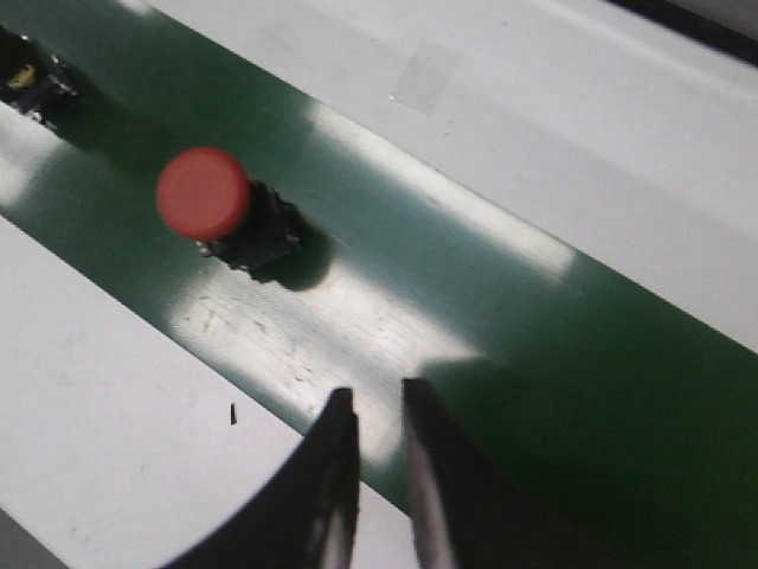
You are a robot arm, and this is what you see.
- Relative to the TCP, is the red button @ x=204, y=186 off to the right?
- no
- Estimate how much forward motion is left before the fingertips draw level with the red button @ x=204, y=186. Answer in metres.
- 0.115m
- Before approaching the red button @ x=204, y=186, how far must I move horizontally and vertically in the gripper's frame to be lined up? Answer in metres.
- left by 0.067m and up by 0.024m
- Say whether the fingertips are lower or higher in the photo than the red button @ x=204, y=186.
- lower
